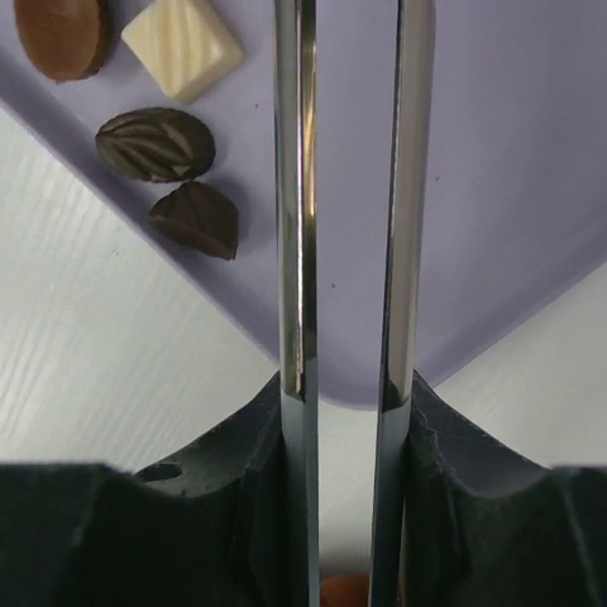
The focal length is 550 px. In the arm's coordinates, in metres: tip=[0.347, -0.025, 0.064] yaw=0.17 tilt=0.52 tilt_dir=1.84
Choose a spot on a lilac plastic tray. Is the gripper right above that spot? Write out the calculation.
Lilac plastic tray: pixel (605, 100)
Going straight down, the gripper lands at: (355, 298)
Offset right in the image ≈ 0.077 m
Offset up in the image ≈ 0.068 m
Image right, in the arm's axes = (cos(yaw), sin(yaw)) = (cos(0.17), sin(0.17)) = (0.986, 0.169)
Image up, in the arm's axes = (-sin(yaw), cos(yaw)) = (-0.169, 0.986)
Move = offset right × image right + offset up × image up = 0.077 × (0.986, 0.169) + 0.068 × (-0.169, 0.986) = (0.064, 0.080) m
New position = tip + move = (0.347, -0.025) + (0.064, 0.080) = (0.411, 0.055) m
Distance to move = √(0.064² + 0.080²) = 0.102 m
Lined up (within 0.02 m)? 0.102 ≥ 0.02, so no
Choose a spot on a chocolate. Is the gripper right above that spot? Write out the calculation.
Chocolate: pixel (154, 142)
Going straight down, the gripper lands at: (355, 298)
Offset right in the image ≈ -0.062 m
Offset up in the image ≈ 0.055 m
Image right, in the arm's axes = (cos(yaw), sin(yaw)) = (cos(0.17), sin(0.17)) = (0.986, 0.169)
Image up, in the arm's axes = (-sin(yaw), cos(yaw)) = (-0.169, 0.986)
Move = offset right × image right + offset up × image up = -0.062 × (0.986, 0.169) + 0.055 × (-0.169, 0.986) = (-0.070, 0.044) m
New position = tip + move = (0.347, -0.025) + (-0.070, 0.044) = (0.277, 0.019) m
Distance to move = √((-0.070)² + 0.044²) = 0.083 m
Lined up (within 0.02 m)? 0.083 ≥ 0.02, so no
